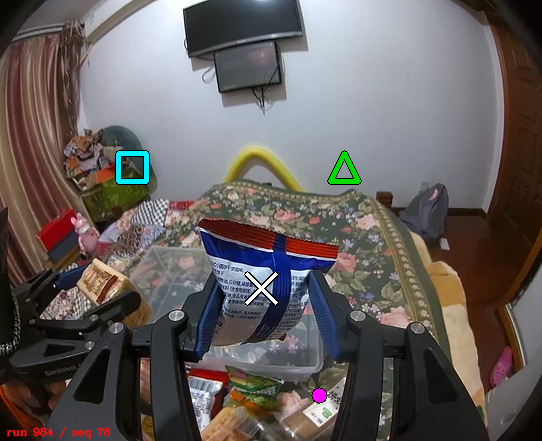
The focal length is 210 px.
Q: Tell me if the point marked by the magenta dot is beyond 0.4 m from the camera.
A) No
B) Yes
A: A
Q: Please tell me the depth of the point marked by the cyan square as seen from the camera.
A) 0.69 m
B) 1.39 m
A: B
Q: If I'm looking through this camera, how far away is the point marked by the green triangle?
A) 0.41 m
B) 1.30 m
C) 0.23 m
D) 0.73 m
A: B
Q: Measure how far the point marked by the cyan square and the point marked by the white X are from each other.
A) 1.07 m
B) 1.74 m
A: B
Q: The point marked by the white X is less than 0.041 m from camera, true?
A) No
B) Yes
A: A
